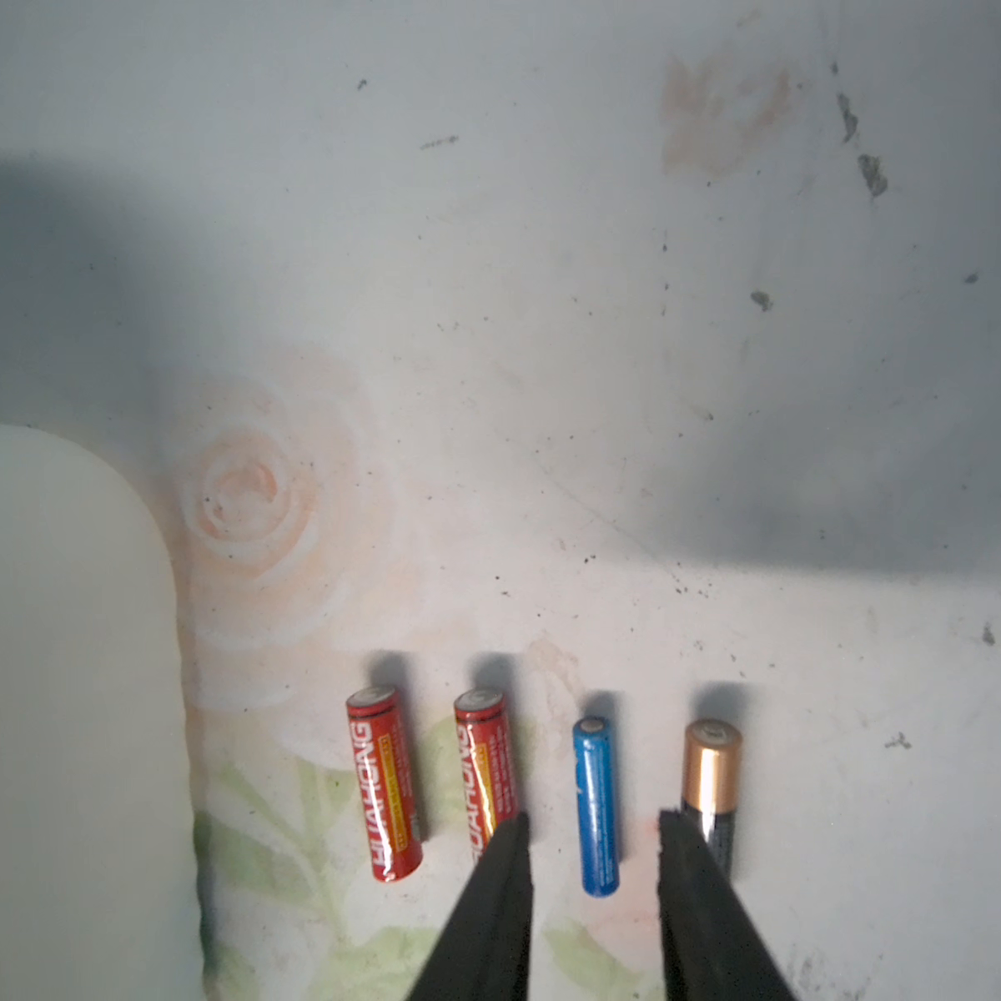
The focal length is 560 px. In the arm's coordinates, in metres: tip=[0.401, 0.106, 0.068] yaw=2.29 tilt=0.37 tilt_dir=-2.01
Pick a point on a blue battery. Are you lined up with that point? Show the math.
Blue battery: pixel (592, 735)
Where the gripper would land: (609, 687)
Gap right in the image ~ -0.003 m
Gap up in the image ~ -0.009 m
Image right, in the arm's axes = (cos(yaw), sin(yaw)) = (cos(2.29), sin(2.29)) = (-0.659, 0.752)
Image up, in the arm's axes = (-sin(yaw), cos(yaw)) = (-0.752, -0.659)
Move = gap right * image right + gap up * image up = -0.003 * (-0.659, 0.752) + (-0.009) * (-0.752, -0.659) = (0.009, 0.004) m
New position = tip + move = (0.401, 0.106) + (0.009, 0.004) = (0.410, 0.110) m
Length of the move = sqrt(0.009**2 + 0.004**2) = 0.010 m
Lined up (within 0.02 m)? 0.010 < 0.02, so yes
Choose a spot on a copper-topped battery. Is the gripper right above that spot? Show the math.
Copper-topped battery: pixel (709, 735)
Where the gripper would land: (609, 687)
Gap right in the image ~ 0.026 m
Gap up in the image ~ -0.007 m
Image right, in the arm's axes = (cos(yaw), sin(yaw)) = (cos(2.29), sin(2.29)) = (-0.659, 0.752)
Image up, in the arm's axes = (-sin(yaw), cos(yaw)) = (-0.752, -0.659)
Move = gap right * image right + gap up * image up = 0.026 * (-0.659, 0.752) + (-0.007) * (-0.752, -0.659) = (-0.012, 0.024) m
New position = tip + move = (0.401, 0.106) + (-0.012, 0.024) = (0.389, 0.130) m
Length of the move = sqrt((-0.012)**2 + 0.024**2) = 0.027 m
Lined up (within 0.02 m)? 0.027 >= 0.02, so no
